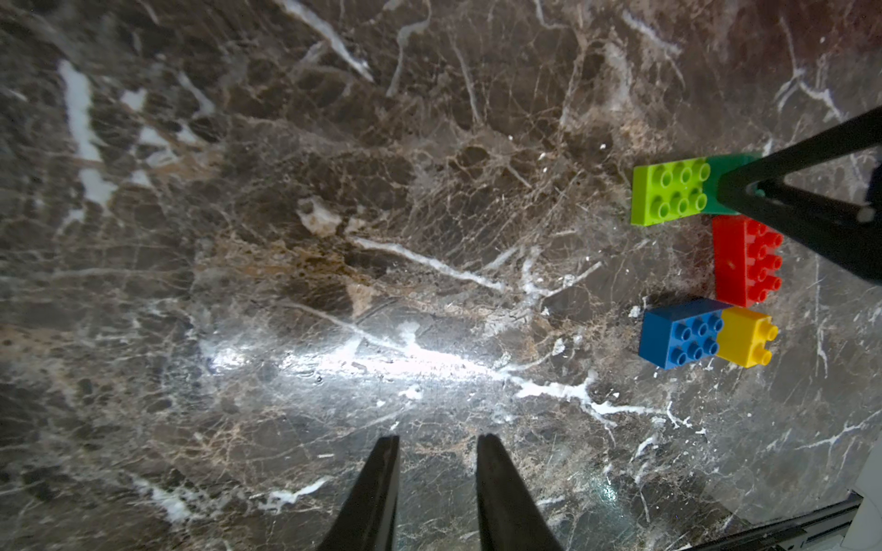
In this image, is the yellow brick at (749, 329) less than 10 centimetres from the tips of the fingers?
Nope
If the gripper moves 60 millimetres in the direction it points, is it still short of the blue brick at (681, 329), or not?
Yep
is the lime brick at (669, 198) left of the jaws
Nope
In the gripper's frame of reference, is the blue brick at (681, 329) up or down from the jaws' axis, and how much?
Down 1.1 inches
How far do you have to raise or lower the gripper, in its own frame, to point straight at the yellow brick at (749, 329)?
Down 1.2 inches
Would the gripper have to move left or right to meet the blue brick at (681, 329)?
Right
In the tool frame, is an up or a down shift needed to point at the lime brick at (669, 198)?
Up
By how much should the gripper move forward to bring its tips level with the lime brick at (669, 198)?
4.6 inches
